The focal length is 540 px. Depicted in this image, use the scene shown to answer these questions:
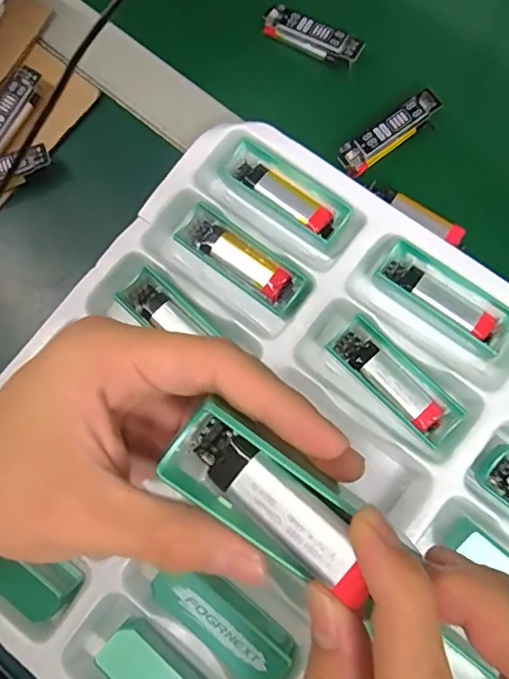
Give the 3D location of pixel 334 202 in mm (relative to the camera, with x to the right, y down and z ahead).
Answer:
(47, -79, 313)

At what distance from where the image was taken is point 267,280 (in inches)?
12.38

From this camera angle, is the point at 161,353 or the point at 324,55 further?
the point at 324,55

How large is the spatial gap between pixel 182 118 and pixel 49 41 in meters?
0.107

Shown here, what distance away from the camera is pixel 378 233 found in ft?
1.019

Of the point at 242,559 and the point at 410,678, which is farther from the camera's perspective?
the point at 242,559

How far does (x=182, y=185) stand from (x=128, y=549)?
0.226 metres

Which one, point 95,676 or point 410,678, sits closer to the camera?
point 410,678

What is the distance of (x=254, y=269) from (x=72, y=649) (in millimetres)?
229

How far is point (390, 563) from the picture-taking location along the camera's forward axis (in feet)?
0.445

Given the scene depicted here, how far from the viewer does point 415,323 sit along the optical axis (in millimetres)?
324

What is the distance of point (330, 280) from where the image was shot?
12.01 inches

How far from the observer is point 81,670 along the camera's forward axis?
28.5cm

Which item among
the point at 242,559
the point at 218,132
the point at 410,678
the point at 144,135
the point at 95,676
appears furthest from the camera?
the point at 144,135

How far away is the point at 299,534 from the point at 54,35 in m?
0.378

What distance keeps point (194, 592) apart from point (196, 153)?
246mm

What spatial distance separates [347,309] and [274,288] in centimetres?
4.5

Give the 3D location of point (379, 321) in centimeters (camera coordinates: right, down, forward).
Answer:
(7.0, -1.0, 30.3)

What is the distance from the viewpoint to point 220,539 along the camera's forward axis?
15.8 centimetres

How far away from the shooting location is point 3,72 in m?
0.358

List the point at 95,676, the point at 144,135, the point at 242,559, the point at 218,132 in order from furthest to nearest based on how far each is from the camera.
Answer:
the point at 144,135
the point at 218,132
the point at 95,676
the point at 242,559

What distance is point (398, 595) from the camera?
0.132 metres

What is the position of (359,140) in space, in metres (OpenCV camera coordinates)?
(0.066, -0.124, 0.336)
